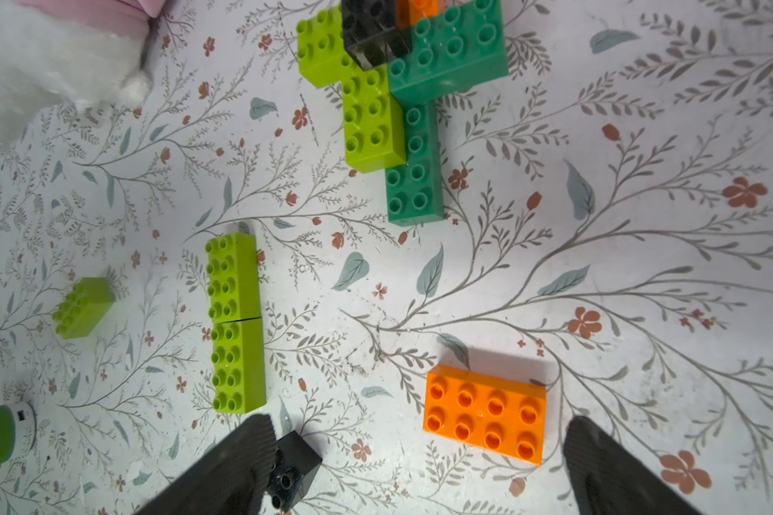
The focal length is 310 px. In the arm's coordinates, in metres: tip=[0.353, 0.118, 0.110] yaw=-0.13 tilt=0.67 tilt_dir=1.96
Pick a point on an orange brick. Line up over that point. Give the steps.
Orange brick: at (485, 415)
Spot straight below the gripper: (477, 373)
Gap right in the picture ~ 0.005 m
Gap up in the picture ~ -0.018 m
Picture right, in the arm's axes = (cos(yaw), sin(yaw)) = (cos(-0.13), sin(-0.13)) = (0.992, -0.130)
Picture up, in the arm's axes = (-sin(yaw), cos(yaw)) = (0.130, 0.992)
Move = gap right * picture right + gap up * picture up = 0.005 * (0.992, -0.130) + (-0.018) * (0.130, 0.992) = (0.003, -0.019) m
Goal = tip + move = (0.353, 0.118) + (0.003, -0.019) = (0.356, 0.099) m
Length of the move = sqrt(0.003**2 + (-0.019)**2) = 0.019 m
Lined up to begin with (within 0.02 m)? 0.019 < 0.02, so yes
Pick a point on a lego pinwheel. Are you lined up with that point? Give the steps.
Lego pinwheel: at (392, 89)
Spot straight below the gripper: (477, 373)
Gap right in the picture ~ -0.039 m
Gap up in the picture ~ 0.149 m
Picture right, in the arm's axes = (cos(yaw), sin(yaw)) = (cos(-0.13), sin(-0.13)) = (0.992, -0.130)
Picture up, in the arm's axes = (-sin(yaw), cos(yaw)) = (0.130, 0.992)
Move = gap right * picture right + gap up * picture up = -0.039 * (0.992, -0.130) + 0.149 * (0.130, 0.992) = (-0.019, 0.153) m
Goal = tip + move = (0.353, 0.118) + (-0.019, 0.153) = (0.334, 0.271) m
Length of the move = sqrt((-0.019)**2 + 0.153**2) = 0.154 m
Lined up (within 0.02 m)? 0.154 >= 0.02, so no
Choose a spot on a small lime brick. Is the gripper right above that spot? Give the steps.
Small lime brick: at (81, 306)
Spot straight below the gripper: (477, 373)
Gap right in the picture ~ -0.405 m
Gap up in the picture ~ 0.029 m
Picture right, in the arm's axes = (cos(yaw), sin(yaw)) = (cos(-0.13), sin(-0.13)) = (0.992, -0.130)
Picture up, in the arm's axes = (-sin(yaw), cos(yaw)) = (0.130, 0.992)
Move = gap right * picture right + gap up * picture up = -0.405 * (0.992, -0.130) + 0.029 * (0.130, 0.992) = (-0.398, 0.081) m
Goal = tip + move = (0.353, 0.118) + (-0.398, 0.081) = (-0.045, 0.199) m
Length of the move = sqrt((-0.398)**2 + 0.081**2) = 0.406 m
Lined up (within 0.02 m)? 0.406 >= 0.02, so no
